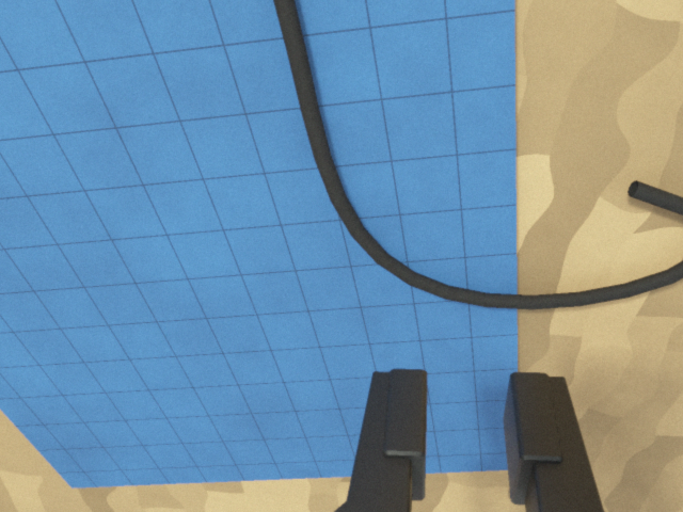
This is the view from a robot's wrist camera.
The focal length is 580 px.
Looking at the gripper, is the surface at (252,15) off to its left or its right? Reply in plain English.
Easy: left.
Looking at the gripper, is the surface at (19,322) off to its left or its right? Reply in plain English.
Easy: left.
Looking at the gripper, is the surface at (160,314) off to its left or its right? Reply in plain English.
Easy: left.
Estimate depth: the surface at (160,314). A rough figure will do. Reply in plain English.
Depth: 21 centimeters.
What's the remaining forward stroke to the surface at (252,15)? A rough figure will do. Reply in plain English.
Approximately 8 centimeters.
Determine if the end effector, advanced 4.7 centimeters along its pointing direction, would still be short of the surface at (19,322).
yes
